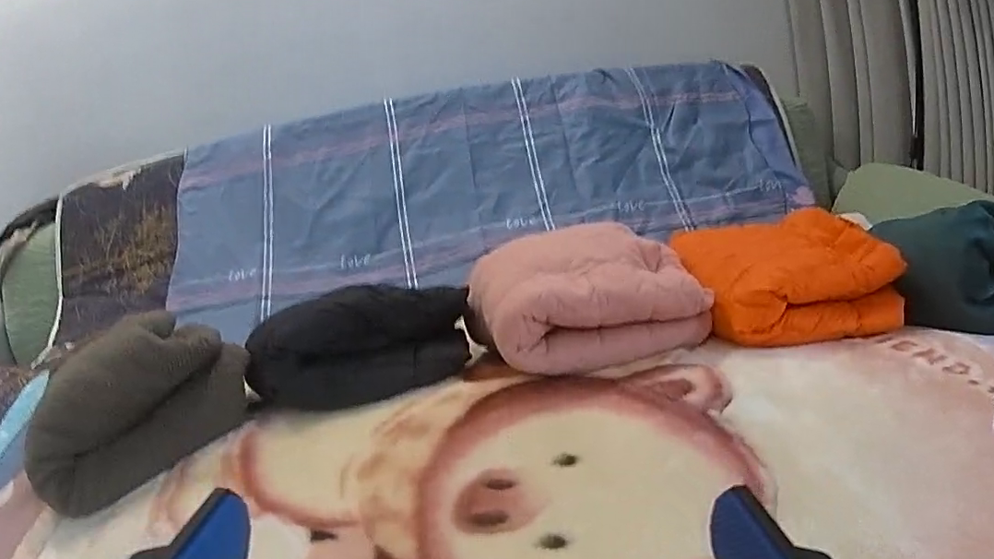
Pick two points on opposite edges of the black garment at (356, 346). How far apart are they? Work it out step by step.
True size ≈ 22.4 cm
Opposite edges: (249, 352), (467, 341)
Size in pixels = √((467 - 249)² + (352 - 341)²) = 218 px
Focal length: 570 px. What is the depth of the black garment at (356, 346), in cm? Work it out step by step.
Depth = focal length × true size / size in pixels = 570 × 22.4 / 218 = 58.6 cm
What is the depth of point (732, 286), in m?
0.500
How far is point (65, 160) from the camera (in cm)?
124.6
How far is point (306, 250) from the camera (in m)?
1.160
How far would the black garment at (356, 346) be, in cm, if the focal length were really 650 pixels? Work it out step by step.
Depth = focal length × true size / size in pixels = 650 × 22.4 / 218 = 66.8 cm
